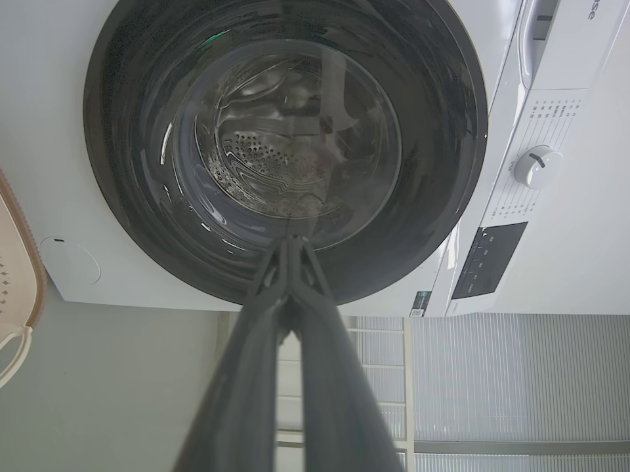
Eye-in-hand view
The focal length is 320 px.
closer to camera (the point at [453, 375] vs the point at [347, 84]) ... The point at [347, 84].
the door seen at [139, 216] camera depth ... 0.447 m.
larger camera distance the point at [558, 226] or the point at [13, 172] ... The point at [558, 226].
the point at [13, 172] distance from the point at [123, 333] ... 0.568 m.
d(the point at [453, 375], the door seen at [139, 216]) ... 2.270 m.
distance camera to the control knob seen at [537, 164] ... 0.438 m.
d(the control knob seen at [537, 164], the point at [306, 80]) ... 0.325 m.
